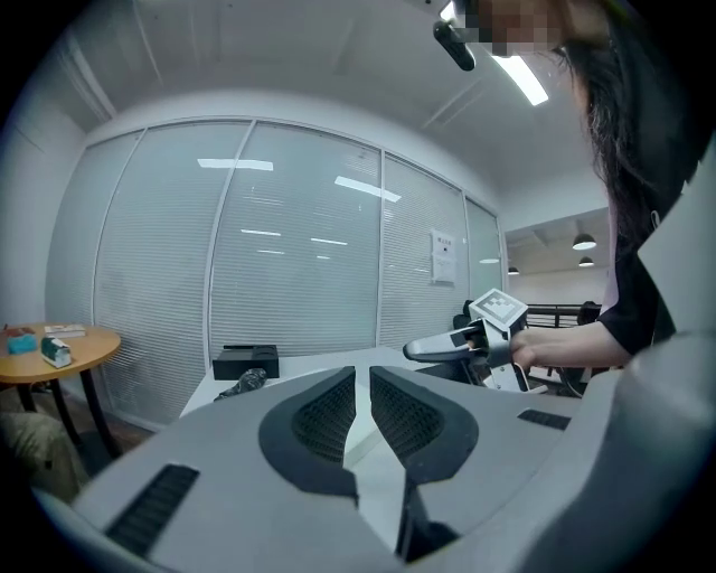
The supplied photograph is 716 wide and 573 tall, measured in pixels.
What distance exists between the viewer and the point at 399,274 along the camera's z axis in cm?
119.2

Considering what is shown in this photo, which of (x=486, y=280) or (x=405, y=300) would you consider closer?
(x=405, y=300)

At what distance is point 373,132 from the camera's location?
116.0 cm

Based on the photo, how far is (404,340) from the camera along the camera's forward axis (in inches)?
47.01

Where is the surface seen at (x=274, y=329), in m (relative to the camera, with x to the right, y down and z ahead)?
(-0.472, 0.245, 0.879)

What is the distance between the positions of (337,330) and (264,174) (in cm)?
108.9

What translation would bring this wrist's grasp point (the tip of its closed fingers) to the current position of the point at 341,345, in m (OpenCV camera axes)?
(-0.112, 0.316, 0.906)

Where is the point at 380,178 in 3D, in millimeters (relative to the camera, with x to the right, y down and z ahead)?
(173, -830, 1166)

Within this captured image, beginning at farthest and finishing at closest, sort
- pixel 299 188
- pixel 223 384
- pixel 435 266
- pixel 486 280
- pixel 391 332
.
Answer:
pixel 486 280 > pixel 435 266 > pixel 391 332 > pixel 299 188 > pixel 223 384

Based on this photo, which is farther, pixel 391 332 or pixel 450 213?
pixel 450 213

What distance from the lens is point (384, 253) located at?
1.148 metres

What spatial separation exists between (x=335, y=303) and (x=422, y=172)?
140.8 centimetres

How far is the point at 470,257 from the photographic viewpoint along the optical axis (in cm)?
153.9

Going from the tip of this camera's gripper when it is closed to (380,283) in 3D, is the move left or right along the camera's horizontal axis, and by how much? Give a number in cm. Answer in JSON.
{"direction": "right", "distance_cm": 14.3}

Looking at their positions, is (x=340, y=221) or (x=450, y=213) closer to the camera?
(x=340, y=221)

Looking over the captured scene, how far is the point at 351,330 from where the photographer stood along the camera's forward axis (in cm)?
104.6

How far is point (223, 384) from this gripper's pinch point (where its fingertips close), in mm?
630

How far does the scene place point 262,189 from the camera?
2.826ft

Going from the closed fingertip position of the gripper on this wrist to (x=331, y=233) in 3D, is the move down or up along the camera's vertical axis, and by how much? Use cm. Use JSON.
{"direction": "up", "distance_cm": 38.3}

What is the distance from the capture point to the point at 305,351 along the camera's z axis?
0.937 m

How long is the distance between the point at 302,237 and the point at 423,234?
3.072 feet

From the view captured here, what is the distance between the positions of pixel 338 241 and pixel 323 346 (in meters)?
0.655

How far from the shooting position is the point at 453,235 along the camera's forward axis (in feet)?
4.738

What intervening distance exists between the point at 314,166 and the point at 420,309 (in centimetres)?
128.7

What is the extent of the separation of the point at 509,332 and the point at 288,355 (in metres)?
1.007

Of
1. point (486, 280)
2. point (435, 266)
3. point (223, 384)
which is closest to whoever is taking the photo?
point (223, 384)

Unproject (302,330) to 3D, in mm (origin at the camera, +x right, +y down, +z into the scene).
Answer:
(-324, 259, 936)
